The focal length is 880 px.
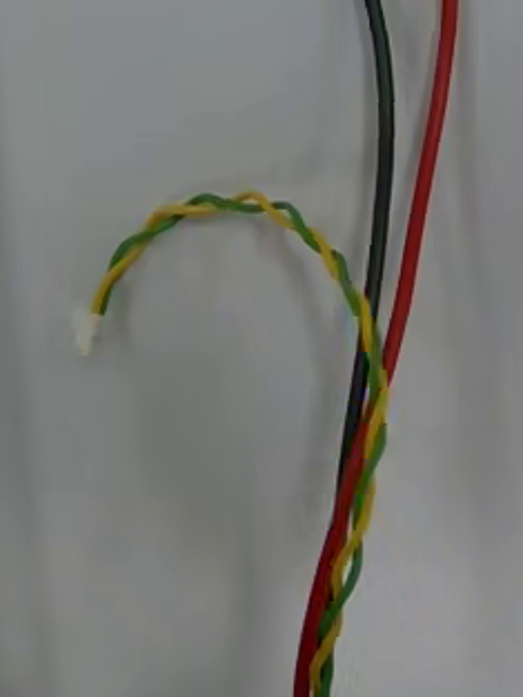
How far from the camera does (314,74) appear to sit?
0.359 ft

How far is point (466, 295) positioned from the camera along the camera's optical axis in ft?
0.378

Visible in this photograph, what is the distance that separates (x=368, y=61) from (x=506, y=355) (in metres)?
0.042

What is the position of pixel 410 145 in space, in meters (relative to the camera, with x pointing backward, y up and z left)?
(-0.111, 0.026, -0.019)

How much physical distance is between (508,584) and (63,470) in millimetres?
66

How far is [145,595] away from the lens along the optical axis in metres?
0.132

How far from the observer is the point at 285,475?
0.125m

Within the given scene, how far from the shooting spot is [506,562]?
0.410ft

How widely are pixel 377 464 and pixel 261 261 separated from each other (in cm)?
3.3

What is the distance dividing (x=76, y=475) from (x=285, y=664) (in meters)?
0.043

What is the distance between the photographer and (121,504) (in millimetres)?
128

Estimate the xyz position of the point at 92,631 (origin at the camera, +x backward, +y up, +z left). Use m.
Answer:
(-0.135, -0.043, 0.026)

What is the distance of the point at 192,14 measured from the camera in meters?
0.109

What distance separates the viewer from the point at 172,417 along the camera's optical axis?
12.4cm

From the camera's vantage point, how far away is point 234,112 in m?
0.112

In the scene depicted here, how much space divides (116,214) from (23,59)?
2.2 cm

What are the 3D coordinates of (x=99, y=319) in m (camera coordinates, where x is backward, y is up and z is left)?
(-0.121, 0.004, 0.022)

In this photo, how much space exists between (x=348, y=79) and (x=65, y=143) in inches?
1.46
